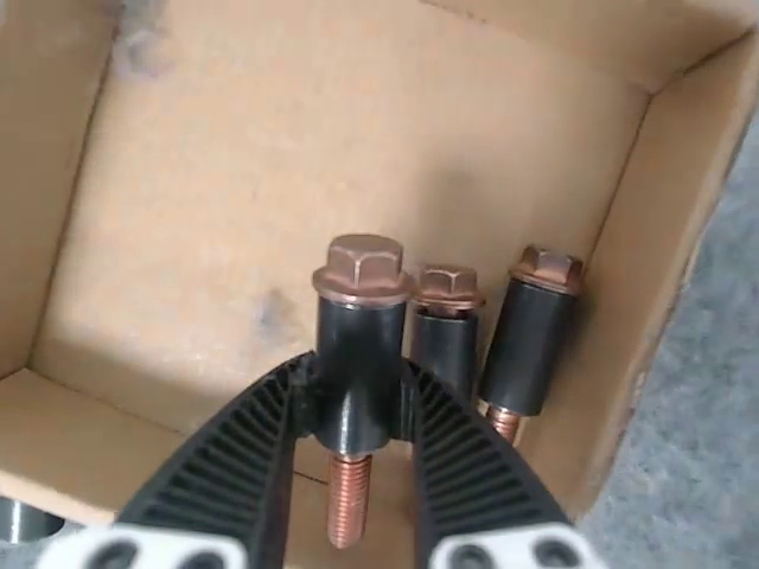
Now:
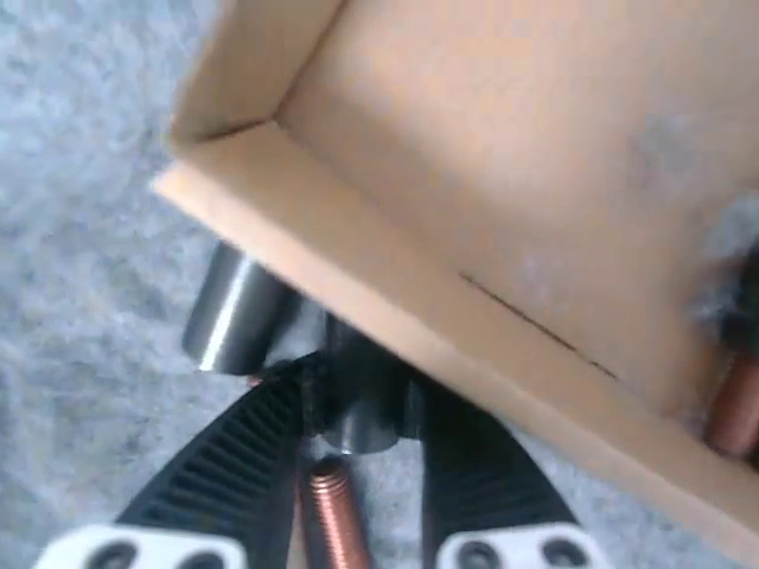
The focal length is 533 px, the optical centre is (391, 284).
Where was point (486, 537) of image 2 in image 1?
on the gripper
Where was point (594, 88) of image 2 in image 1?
[224, 302]
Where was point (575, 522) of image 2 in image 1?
on the gripper
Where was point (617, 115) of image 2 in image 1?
[244, 314]
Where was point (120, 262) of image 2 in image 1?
out of view
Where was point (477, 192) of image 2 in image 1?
[174, 383]
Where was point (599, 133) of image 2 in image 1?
[237, 327]
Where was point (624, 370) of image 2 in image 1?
[307, 478]
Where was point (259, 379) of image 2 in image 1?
hidden
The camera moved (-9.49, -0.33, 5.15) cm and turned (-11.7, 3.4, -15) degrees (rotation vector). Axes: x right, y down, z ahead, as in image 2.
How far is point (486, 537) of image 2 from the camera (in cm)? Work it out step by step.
Same point in image 1: it moves with the camera, so can't triangulate
Estimated depth ≈ 7.6 cm
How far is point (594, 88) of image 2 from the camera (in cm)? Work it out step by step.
Same point in image 1: (224, 302)
Lens distortion: small
Without the rotation = (224, 302) rotated by (11.7, -3.4, 15) degrees = (200, 142)
Shift in x = 200 - 594 = -394 px
Pixels from centre = 200 - 391 = -191 px
Depth = (focal length · move right - pixels from centre · move ahead) / shift = (533 · (-9.49) - (-191) · 5.15) / (-394) = (-5058.17 - (-983.65)) / (-394) = -4074.52 / (-394) = 10.3 cm
